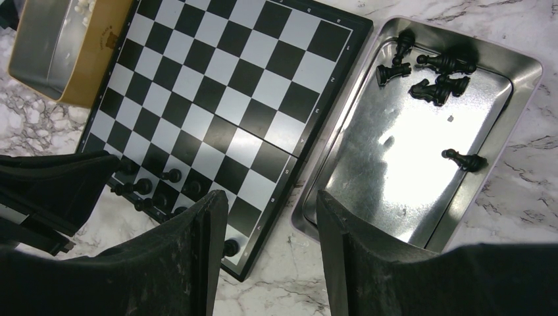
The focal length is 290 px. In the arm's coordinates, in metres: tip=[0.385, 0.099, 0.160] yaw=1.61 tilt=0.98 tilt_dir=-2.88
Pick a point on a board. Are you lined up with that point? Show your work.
Board: at (229, 68)
Going straight down, the gripper lands at: (320, 188)
Gap right in the picture ≈ -0.090 m
Gap up in the picture ≈ 0.126 m
Picture right, in the arm's axes = (cos(yaw), sin(yaw)) = (cos(1.61), sin(1.61)) = (-0.039, 0.999)
Picture up, in the arm's axes = (-sin(yaw), cos(yaw)) = (-0.999, -0.039)
Move = gap right × picture right + gap up × picture up = -0.090 × (-0.039, 0.999) + 0.126 × (-0.999, -0.039) = (-0.122, -0.095) m
Target = tip + move = (0.385, 0.099) + (-0.122, -0.095) = (0.263, 0.004) m
Length of the move = √((-0.122)² + (-0.095)²) = 0.155 m
Lined up (within 0.02 m)? 0.155 ≥ 0.02, so no
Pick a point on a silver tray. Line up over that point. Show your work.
Silver tray: at (376, 164)
Going straight down, the gripper lands at: (320, 188)
Gap right in the picture ≈ 0.053 m
Gap up in the picture ≈ 0.022 m
Picture right, in the arm's axes = (cos(yaw), sin(yaw)) = (cos(1.61), sin(1.61)) = (-0.039, 0.999)
Picture up, in the arm's axes = (-sin(yaw), cos(yaw)) = (-0.999, -0.039)
Move = gap right × picture right + gap up × picture up = 0.053 × (-0.039, 0.999) + 0.022 × (-0.999, -0.039) = (-0.024, 0.052) m
Target = tip + move = (0.385, 0.099) + (-0.024, 0.052) = (0.361, 0.151) m
Length of the move = √((-0.024)² + 0.052²) = 0.057 m
Lined up to begin with (within 0.02 m)? 0.057 ≥ 0.02, so no
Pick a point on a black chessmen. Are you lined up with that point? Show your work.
Black chessmen: at (386, 72)
Going straight down, the gripper lands at: (320, 188)
Gap right in the picture ≈ 0.064 m
Gap up in the picture ≈ 0.102 m
Picture right, in the arm's axes = (cos(yaw), sin(yaw)) = (cos(1.61), sin(1.61)) = (-0.039, 0.999)
Picture up, in the arm's axes = (-sin(yaw), cos(yaw)) = (-0.999, -0.039)
Move = gap right × picture right + gap up × picture up = 0.064 × (-0.039, 0.999) + 0.102 × (-0.999, -0.039) = (-0.104, 0.060) m
Target = tip + move = (0.385, 0.099) + (-0.104, 0.060) = (0.281, 0.159) m
Length of the move = √((-0.104)² + 0.060²) = 0.120 m
Lined up (within 0.02 m)? 0.120 ≥ 0.02, so no
